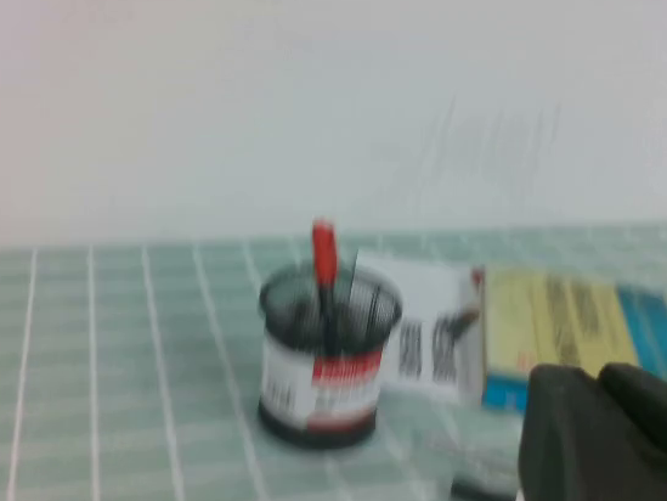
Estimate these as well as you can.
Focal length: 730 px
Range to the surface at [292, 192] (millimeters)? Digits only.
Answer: 700
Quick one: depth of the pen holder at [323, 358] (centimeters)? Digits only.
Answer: 42.2
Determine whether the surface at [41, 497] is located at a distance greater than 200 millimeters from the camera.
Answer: yep
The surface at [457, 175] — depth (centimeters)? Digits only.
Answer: 73.5
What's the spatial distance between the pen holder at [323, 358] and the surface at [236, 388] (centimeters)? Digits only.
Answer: 10.2
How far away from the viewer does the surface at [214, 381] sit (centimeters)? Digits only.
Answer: 50.2
